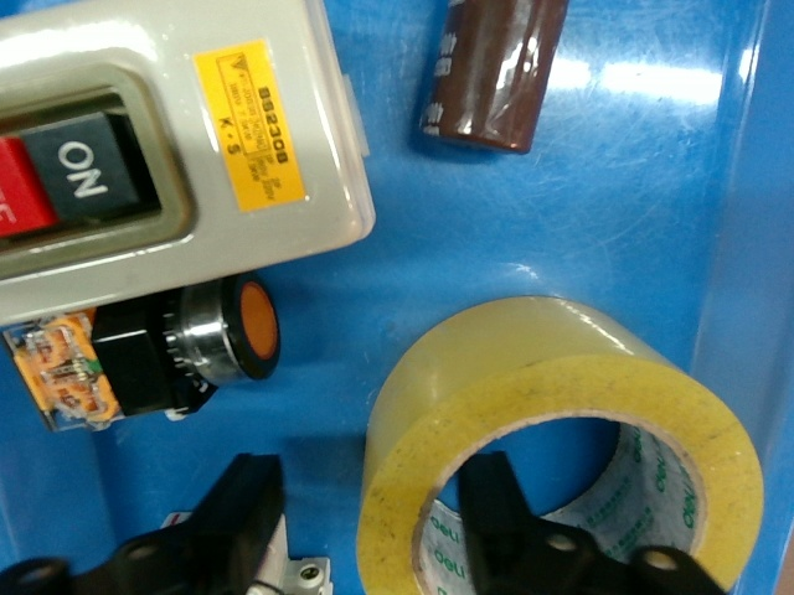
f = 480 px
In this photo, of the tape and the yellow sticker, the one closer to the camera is the yellow sticker.
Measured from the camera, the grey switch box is nine centimetres away.
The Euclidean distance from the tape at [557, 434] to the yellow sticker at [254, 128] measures fifteen centimetres.
